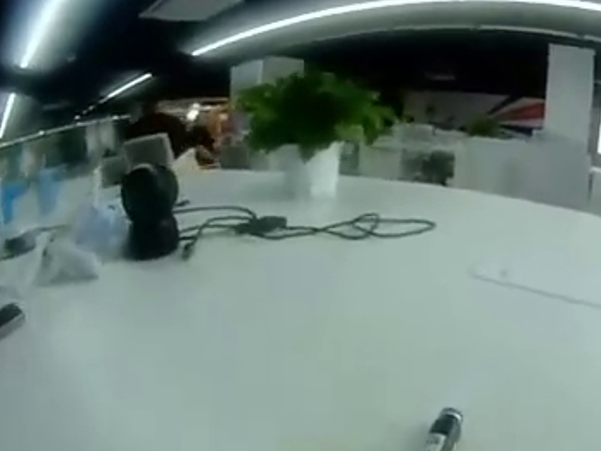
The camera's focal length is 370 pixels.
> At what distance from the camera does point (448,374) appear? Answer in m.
0.230 meters
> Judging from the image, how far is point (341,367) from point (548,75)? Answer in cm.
536.1 centimeters
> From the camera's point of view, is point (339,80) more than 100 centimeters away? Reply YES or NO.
NO
